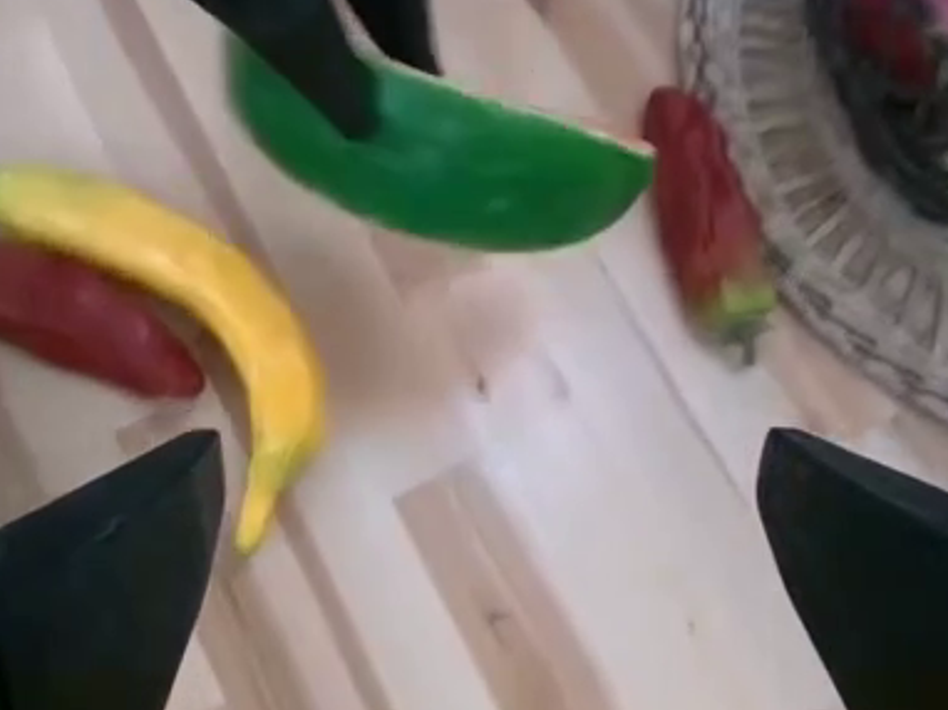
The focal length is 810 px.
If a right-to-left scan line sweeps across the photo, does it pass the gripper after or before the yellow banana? before
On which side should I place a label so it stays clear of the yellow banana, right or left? right
